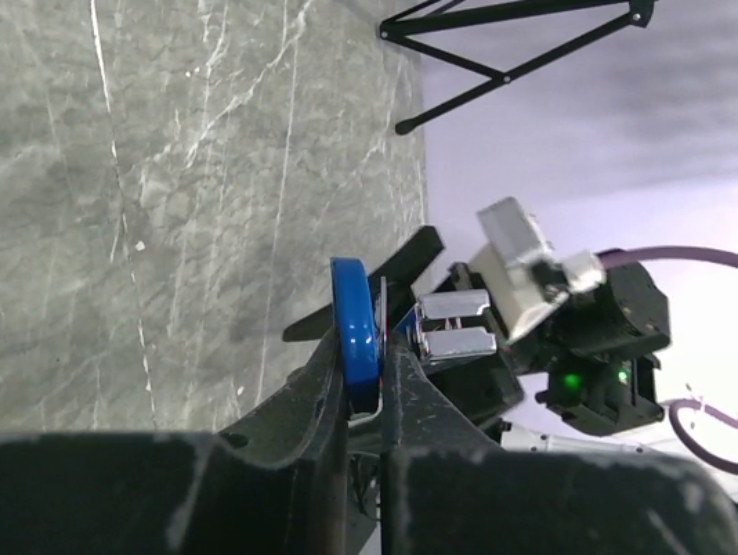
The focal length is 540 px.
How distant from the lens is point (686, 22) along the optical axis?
71.5 cm

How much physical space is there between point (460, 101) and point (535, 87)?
0.198 m

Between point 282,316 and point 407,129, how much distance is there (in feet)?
1.183

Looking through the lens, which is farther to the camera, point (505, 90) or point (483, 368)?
point (505, 90)

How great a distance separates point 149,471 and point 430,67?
892 millimetres

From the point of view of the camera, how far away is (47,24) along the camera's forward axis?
0.889ft

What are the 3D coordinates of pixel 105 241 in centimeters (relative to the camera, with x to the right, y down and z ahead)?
(-14.5, -2.0, 30.4)

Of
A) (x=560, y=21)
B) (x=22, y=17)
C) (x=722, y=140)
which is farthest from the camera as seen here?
(x=560, y=21)

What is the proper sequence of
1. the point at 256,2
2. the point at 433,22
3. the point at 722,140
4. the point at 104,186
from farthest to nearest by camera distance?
the point at 722,140 → the point at 433,22 → the point at 256,2 → the point at 104,186

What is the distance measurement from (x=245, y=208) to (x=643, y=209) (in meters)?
0.621

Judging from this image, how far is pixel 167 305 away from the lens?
1.140ft

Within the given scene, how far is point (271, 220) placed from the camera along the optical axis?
17.87 inches

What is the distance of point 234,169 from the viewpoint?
407mm

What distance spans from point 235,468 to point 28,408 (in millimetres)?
279

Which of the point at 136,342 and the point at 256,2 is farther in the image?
the point at 256,2

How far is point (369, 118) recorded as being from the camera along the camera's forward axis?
64.2 centimetres

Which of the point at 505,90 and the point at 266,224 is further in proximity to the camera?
the point at 505,90

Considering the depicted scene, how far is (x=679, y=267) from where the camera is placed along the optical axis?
2.559 feet

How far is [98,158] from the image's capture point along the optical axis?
0.299 meters

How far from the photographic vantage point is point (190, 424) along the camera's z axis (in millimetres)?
365

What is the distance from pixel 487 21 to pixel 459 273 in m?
0.397

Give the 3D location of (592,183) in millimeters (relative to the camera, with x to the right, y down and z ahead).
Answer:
(337, -142, 799)

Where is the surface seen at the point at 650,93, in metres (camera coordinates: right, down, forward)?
(0.401, -0.263, 0.748)
